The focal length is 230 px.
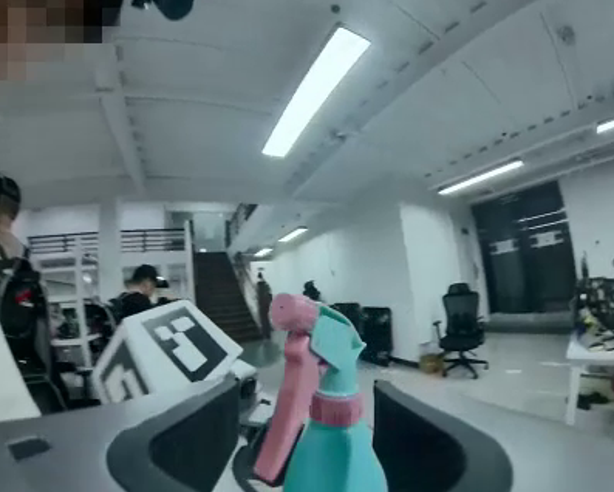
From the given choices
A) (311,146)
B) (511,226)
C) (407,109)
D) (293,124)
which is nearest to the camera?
(293,124)

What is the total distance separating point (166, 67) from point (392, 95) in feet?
5.847

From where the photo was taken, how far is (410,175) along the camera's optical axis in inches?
144.04

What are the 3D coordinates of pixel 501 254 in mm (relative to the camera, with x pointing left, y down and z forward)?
(-4113, 96, 4117)

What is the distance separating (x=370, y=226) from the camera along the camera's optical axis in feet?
12.761

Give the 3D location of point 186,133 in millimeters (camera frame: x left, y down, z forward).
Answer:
(1215, -1164, 2130)

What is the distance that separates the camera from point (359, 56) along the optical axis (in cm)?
113.3

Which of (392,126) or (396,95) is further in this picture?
(392,126)

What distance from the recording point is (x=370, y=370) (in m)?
3.160

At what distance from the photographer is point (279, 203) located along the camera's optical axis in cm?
362.7

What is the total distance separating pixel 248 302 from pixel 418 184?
4854 mm

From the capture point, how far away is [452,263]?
3.706 meters

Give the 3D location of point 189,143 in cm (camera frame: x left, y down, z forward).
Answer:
(125.2, -112.8, 227.8)

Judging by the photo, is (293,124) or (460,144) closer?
(293,124)

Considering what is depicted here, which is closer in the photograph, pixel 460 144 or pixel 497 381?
pixel 497 381

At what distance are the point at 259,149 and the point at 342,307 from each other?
9.764 ft

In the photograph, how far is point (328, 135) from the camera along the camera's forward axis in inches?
98.47

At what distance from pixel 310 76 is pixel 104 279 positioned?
3.085m

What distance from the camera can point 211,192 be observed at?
3.159 metres

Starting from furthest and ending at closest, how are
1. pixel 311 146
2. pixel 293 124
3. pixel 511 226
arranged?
pixel 511 226, pixel 311 146, pixel 293 124

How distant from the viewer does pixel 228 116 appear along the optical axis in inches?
79.81

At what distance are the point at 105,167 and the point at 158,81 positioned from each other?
1.602 meters

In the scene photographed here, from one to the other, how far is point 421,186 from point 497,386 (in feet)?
10.456
